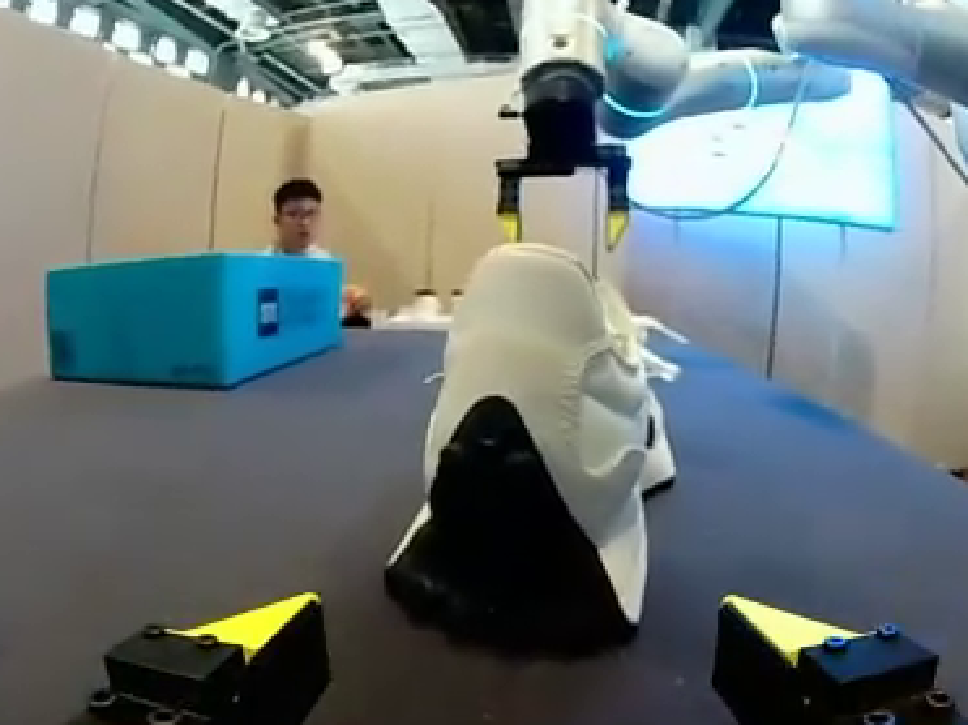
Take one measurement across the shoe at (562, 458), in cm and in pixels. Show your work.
True size: about 6.9 cm
Endpoints: (430, 424), (640, 478)
Apparent size = sqrt((640 - 430)^2 + (478 - 424)^2) = 217 px
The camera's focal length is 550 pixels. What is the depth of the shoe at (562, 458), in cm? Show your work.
Depth = focal length * true size / apparent size = 550 * 6.9 / 217 = 17.5 cm
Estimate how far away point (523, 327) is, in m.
0.156
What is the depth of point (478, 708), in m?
0.138
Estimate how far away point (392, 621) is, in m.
0.175
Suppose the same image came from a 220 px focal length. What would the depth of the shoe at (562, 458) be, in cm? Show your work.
Depth = focal length * true size / apparent size = 220 * 6.9 / 217 = 7.0 cm
